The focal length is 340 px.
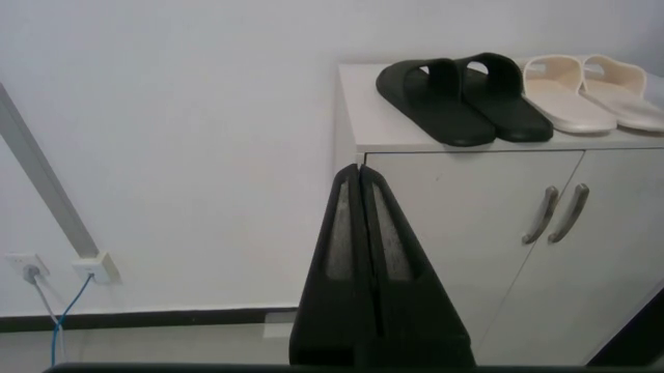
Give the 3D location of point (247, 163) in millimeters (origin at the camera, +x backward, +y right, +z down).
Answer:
(-554, -132, -41)

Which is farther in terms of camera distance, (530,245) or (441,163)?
(530,245)

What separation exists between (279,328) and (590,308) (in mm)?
611

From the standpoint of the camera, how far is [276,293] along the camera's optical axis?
2.470 ft

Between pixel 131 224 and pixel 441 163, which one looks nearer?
pixel 441 163

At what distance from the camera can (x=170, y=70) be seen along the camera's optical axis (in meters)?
0.464

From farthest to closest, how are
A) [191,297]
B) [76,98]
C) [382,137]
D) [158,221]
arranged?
1. [191,297]
2. [158,221]
3. [76,98]
4. [382,137]

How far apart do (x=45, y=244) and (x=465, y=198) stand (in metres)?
0.736

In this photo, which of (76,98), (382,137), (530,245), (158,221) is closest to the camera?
(382,137)

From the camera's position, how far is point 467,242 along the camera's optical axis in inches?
14.43

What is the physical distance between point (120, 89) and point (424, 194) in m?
0.437

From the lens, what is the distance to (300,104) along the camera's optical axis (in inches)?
19.78

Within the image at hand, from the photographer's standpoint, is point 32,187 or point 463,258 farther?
point 32,187

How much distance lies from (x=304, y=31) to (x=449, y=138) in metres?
0.274

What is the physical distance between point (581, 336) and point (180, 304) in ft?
2.522

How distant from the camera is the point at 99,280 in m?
0.667

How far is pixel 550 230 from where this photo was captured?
36.4 cm

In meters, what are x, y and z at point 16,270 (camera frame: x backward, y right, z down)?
(-0.665, -0.617, 0.165)

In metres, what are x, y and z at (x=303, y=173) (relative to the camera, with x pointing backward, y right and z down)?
(-0.570, -0.041, -0.025)

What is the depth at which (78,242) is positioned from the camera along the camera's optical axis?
61.5cm

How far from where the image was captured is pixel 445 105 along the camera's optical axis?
12.81 inches

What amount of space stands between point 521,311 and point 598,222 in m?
0.171

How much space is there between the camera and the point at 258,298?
0.758 m
